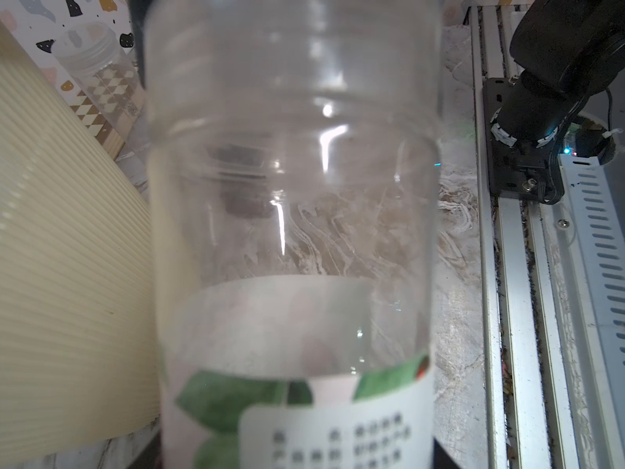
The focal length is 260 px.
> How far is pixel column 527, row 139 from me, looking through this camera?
The z-distance from the camera to pixel column 527, row 139 is 342 millimeters.
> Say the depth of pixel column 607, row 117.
From where the picture was taken, pixel column 607, row 117 is about 380 millimeters away.
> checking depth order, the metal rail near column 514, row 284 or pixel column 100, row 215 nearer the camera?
Of pixel column 100, row 215 and the metal rail near column 514, row 284, the one nearer the lens is pixel column 100, row 215.
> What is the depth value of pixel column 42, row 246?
Relative to the camera, pixel column 42, row 246 sits at a depth of 112 millimeters.
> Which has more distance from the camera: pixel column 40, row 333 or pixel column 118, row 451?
Given pixel column 118, row 451 and pixel column 40, row 333, the farther one from the lens is pixel column 118, row 451.
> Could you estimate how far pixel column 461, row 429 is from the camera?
Seen from the camera, pixel column 461, row 429 lies at a depth of 226 millimeters.
